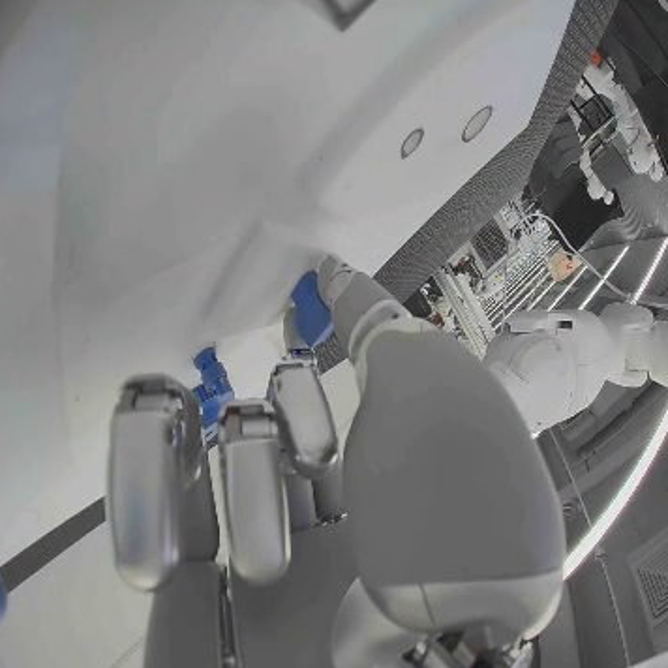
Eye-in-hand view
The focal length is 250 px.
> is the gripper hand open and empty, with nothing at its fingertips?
no, it has a blue part
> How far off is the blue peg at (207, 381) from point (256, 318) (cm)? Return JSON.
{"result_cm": 4.1}
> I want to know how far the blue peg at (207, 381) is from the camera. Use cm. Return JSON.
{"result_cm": 13.4}
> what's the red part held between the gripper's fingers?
The part at the fingertips is blue, not red.
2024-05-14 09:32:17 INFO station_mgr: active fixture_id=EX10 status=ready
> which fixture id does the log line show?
The log line shows fixture id EX10.
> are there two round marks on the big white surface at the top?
Yes, there are two round grey marks on it.
